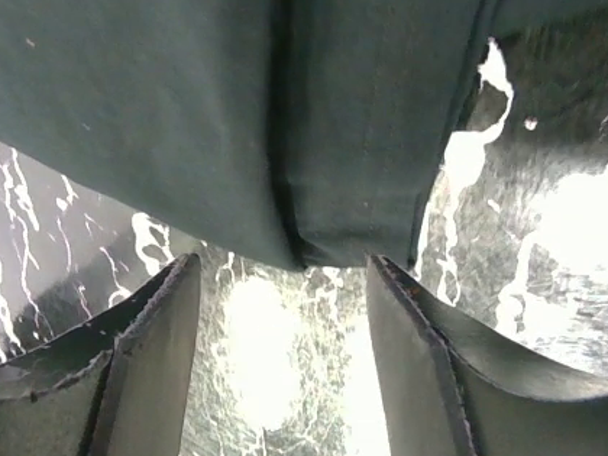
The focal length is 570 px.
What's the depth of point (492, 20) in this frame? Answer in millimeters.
143
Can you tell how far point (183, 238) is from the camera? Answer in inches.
10.2
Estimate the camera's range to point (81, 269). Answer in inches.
12.4
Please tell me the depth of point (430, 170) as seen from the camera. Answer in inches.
6.8
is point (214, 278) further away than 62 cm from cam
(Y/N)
N
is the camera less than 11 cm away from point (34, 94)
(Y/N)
N
